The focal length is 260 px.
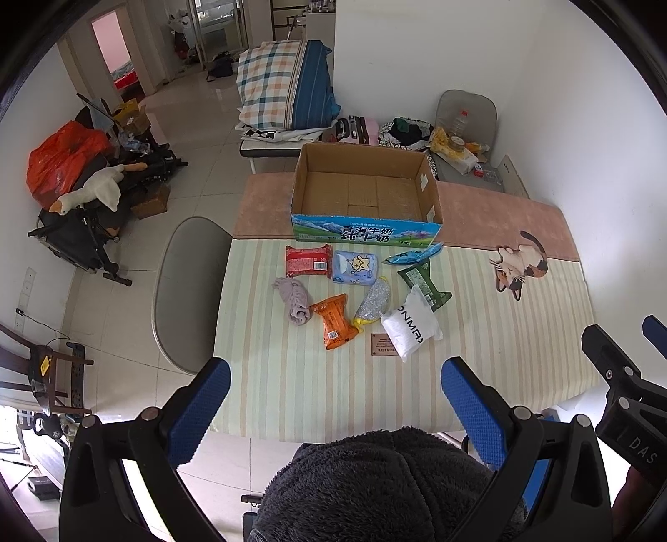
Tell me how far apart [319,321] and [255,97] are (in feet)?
3.995

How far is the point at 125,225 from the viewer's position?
1.517 metres

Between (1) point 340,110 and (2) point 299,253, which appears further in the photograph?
(1) point 340,110

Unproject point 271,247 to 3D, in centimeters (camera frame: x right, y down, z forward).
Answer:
(-16.0, -9.0, 62.3)

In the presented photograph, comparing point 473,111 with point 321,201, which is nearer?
point 321,201

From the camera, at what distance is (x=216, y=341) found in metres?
0.527

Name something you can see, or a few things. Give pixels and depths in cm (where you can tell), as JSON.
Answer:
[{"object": "cloth roll", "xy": [294, 301], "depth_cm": 53.1}, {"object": "cardboard box", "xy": [366, 217]}]

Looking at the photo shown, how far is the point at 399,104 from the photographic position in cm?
114.6

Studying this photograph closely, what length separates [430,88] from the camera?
1.013 m

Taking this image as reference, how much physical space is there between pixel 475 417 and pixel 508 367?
61.0 centimetres

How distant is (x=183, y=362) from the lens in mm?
459

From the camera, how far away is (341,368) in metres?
0.519

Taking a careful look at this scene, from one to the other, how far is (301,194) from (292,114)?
780 mm

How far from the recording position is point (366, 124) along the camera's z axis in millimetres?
1199

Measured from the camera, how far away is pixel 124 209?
1.394 m

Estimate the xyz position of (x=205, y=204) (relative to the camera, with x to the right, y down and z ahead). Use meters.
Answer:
(-0.908, -0.552, 1.572)

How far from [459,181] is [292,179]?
91.0cm

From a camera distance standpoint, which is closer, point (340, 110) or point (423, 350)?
point (423, 350)
